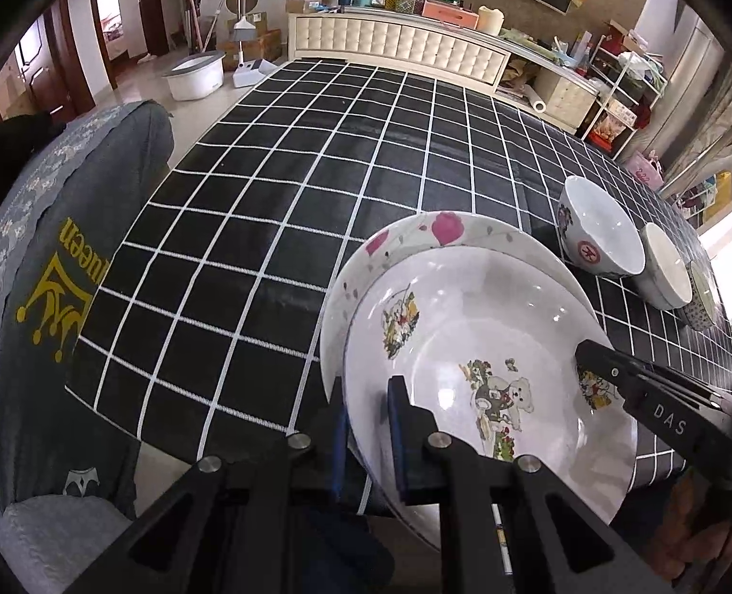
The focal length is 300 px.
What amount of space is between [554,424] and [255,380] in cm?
18.3

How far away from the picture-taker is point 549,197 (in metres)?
0.28

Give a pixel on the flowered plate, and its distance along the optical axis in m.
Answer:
(411, 235), 0.180 m

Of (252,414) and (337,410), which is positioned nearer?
(337,410)

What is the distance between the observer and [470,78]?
3.912ft

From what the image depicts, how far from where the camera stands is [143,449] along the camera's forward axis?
0.18m

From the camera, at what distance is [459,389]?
0.459ft

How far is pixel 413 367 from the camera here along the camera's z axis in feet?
0.46

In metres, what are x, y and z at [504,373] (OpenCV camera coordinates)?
(0.079, 0.043, 0.150)

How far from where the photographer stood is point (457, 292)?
16.6cm

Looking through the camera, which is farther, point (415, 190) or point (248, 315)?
point (415, 190)

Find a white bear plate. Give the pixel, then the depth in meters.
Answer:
(483,331), 0.163 meters

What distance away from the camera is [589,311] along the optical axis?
0.16m

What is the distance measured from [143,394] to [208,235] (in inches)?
5.19

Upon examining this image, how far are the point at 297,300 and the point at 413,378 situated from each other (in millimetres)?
96

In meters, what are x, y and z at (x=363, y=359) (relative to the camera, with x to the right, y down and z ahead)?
(-0.001, 0.025, 0.115)

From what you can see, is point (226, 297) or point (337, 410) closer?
point (337, 410)

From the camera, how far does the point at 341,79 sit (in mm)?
358

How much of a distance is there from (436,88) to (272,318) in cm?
43.9

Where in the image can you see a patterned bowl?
(701,302)
